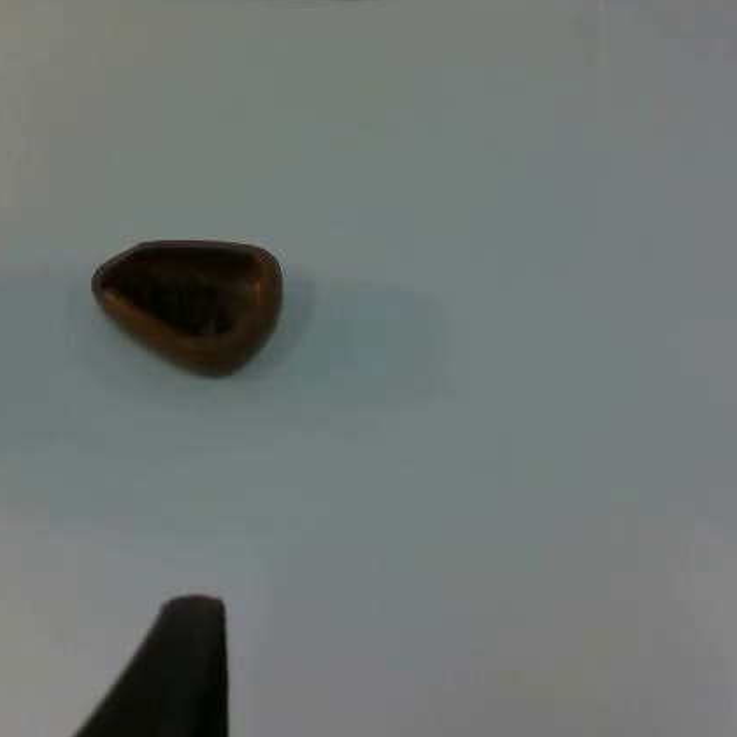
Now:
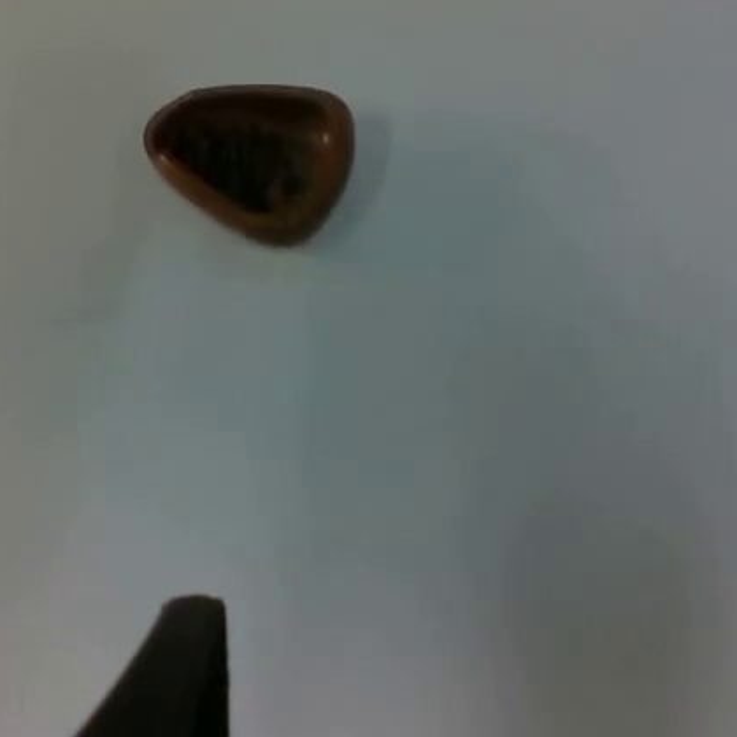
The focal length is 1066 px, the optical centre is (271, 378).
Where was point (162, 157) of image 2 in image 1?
[108, 294]
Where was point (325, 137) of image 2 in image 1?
[256, 286]
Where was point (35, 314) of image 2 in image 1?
out of view
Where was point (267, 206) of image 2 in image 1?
[202, 334]
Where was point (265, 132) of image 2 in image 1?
[204, 282]
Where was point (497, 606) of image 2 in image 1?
[417, 691]
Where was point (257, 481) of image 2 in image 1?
[182, 577]
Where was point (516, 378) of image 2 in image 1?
[431, 487]
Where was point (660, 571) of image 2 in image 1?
[572, 657]
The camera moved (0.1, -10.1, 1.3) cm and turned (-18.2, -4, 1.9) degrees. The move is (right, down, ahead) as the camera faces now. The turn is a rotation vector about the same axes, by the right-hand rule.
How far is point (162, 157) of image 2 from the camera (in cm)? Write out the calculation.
In image 1: (108, 294)
Lens distortion: small
Corrected for the turn = (108, 294) rotated by (18.2, 4, -1.9) degrees = (165, -61)
Disparity in y = -61 - 157 = -218 px
Pixels from centre = -61 - 378 = -439 px
Depth = (focal length × move down - pixels from centre × move ahead) / disparity = (1066 × (-10.1) - (-439) × 1.3) / (-218) = (-10766.6 - (-570.7)) / (-218) = -10195.9 / (-218) = 46.8 cm
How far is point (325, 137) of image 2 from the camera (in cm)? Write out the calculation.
In image 1: (256, 286)
Lens distortion: small
Corrected for the turn = (256, 286) rotated by (18.2, 4, -1.9) degrees = (324, -79)
Disparity in y = -79 - 137 = -216 px
Pixels from centre = -79 - 378 = -457 px
Depth = (focal length × move down - pixels from centre × move ahead) / disparity = (1066 × (-10.1) - (-457) × 1.3) / (-216) = (-10766.6 - (-594.1)) / (-216) = -10172.5 / (-216) = 47.1 cm
